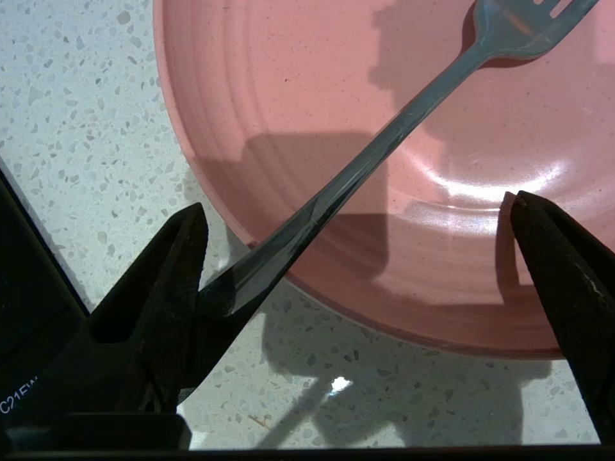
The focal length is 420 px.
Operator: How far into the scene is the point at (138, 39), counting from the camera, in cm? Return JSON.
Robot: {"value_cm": 15.2}
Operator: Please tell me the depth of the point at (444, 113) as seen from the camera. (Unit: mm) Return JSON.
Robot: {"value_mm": 127}
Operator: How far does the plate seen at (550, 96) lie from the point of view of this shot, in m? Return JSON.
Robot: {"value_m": 0.122}
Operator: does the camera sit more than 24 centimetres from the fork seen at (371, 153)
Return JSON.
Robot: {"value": false}
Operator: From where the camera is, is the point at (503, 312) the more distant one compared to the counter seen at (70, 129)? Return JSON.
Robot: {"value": false}
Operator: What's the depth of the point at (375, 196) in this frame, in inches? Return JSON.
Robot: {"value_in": 5.1}
